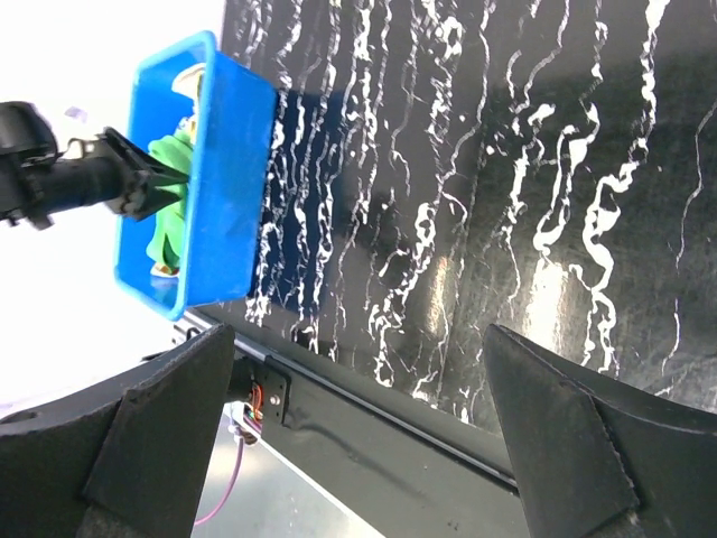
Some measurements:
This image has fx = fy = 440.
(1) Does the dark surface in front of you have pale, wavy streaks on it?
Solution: Yes, the dark surface has pale, wavy streaks across it.
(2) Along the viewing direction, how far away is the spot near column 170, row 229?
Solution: Roughly 29in.
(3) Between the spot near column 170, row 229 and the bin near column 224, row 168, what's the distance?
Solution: I get 7in.
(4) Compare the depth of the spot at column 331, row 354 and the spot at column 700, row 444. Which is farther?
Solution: I'd go with the spot at column 331, row 354.
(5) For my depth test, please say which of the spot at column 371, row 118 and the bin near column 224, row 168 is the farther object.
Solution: Probably the bin near column 224, row 168.
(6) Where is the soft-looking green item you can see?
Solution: The green item is inside the blue bin.
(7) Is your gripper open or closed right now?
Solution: My gripper is open.
